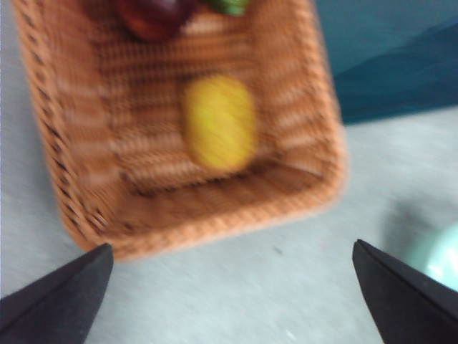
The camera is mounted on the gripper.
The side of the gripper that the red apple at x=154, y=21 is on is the left.
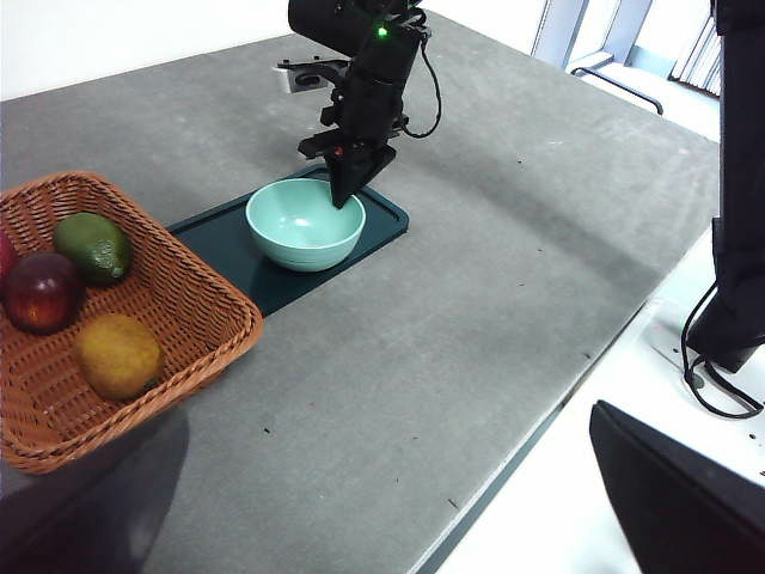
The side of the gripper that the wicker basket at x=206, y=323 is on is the left.
